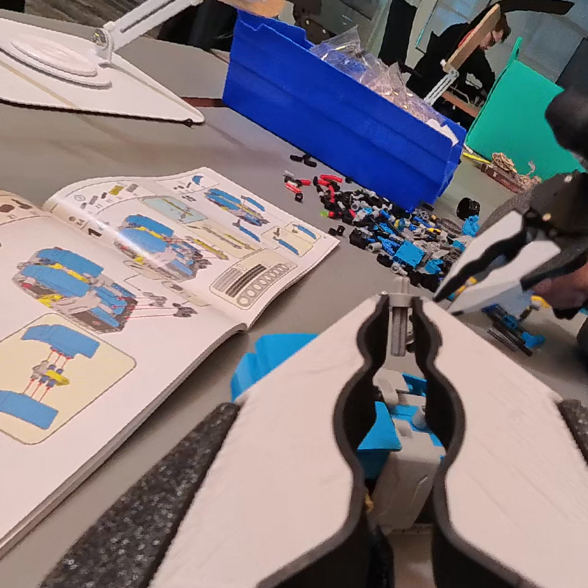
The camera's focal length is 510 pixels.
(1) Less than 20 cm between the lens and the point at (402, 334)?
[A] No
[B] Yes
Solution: B
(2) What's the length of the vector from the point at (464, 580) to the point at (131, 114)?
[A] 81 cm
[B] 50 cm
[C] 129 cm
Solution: B
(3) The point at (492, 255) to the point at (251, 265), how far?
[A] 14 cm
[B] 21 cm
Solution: B
